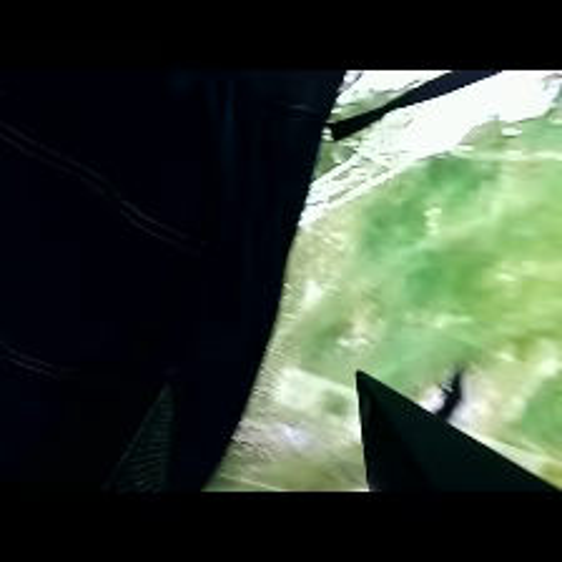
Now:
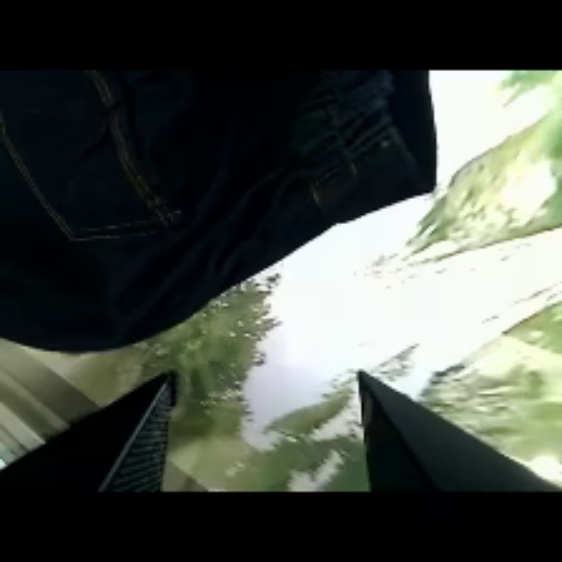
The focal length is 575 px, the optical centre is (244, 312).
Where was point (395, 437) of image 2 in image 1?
on the gripper
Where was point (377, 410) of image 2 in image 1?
on the gripper
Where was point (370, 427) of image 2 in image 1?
on the gripper
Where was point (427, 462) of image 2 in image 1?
on the gripper
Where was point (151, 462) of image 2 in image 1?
on the gripper
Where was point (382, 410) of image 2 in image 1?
on the gripper
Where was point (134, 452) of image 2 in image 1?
on the gripper
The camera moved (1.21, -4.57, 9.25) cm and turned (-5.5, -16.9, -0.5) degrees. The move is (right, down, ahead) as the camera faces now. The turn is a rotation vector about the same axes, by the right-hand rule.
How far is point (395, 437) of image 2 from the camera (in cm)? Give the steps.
Same point in image 1: it moves with the camera, so can't triangulate
Estimated depth ≈ 13.3 cm
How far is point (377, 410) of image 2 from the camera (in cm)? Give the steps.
Same point in image 1: it moves with the camera, so can't triangulate
Estimated depth ≈ 14.5 cm
